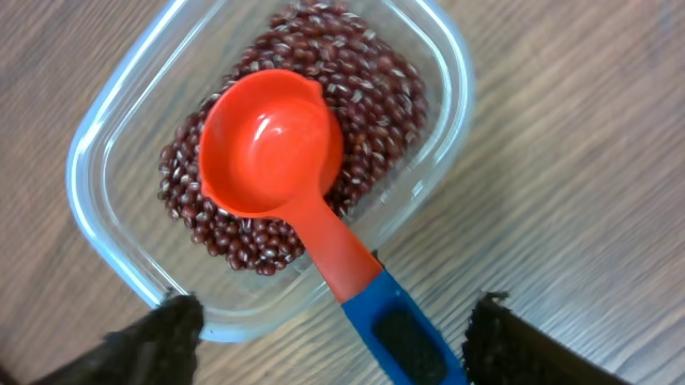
jaw alignment to the orange scoop at <272, 135> = Left: 0.033 m; up: 0.026 m
the container at <194, 41> side relative to gripper (left/right) = Left
end effector to the orange scoop at <272, 135> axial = 0.093 m
Image up/down needed from the gripper's centerline for the container at <194, 41> = Up
